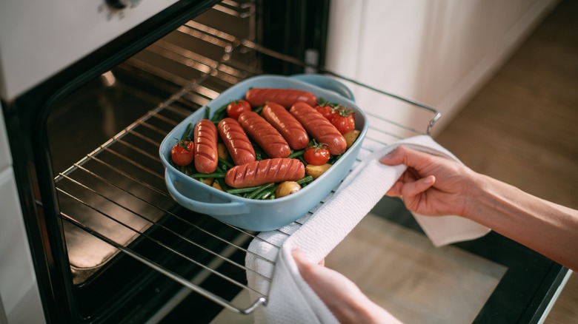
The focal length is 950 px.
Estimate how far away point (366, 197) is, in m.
1.422
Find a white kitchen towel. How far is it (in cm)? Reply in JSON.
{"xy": [332, 233], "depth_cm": 135.8}
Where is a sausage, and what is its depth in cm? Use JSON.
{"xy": [265, 172], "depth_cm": 135.8}
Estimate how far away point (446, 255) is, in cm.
169.0
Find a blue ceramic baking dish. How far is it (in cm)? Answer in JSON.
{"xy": [251, 206], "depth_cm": 132.8}
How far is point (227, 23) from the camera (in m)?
1.890
